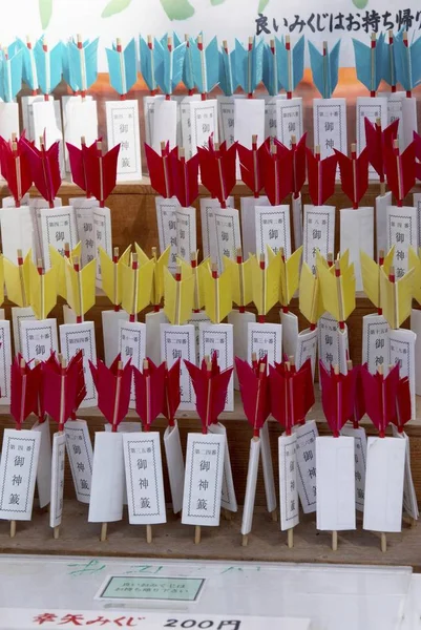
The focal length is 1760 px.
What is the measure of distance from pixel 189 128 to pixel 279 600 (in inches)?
67.3

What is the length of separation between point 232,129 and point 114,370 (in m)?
1.26

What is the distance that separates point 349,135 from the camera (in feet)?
16.5

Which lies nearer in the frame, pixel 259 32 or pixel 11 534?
pixel 11 534

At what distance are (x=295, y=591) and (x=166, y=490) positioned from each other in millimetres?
679

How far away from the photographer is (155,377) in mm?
3679

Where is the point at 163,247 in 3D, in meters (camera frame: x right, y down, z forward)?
(-0.12, -0.17, 4.41)

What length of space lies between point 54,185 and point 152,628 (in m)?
1.37

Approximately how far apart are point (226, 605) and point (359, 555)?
1.29ft

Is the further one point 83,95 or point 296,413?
point 83,95

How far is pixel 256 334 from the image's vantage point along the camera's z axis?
3944 millimetres

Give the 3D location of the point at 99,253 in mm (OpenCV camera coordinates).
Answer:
(-265, -146, 4189)

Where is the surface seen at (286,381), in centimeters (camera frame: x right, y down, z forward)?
(15, 14, 360)

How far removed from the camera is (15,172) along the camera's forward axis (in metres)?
4.29

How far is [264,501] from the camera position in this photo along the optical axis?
4.07m

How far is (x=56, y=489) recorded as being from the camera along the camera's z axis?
3.79 meters

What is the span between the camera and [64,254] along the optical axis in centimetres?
404

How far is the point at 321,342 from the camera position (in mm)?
4083

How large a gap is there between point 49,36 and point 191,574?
6.44 feet

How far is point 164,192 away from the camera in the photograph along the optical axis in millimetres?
4277
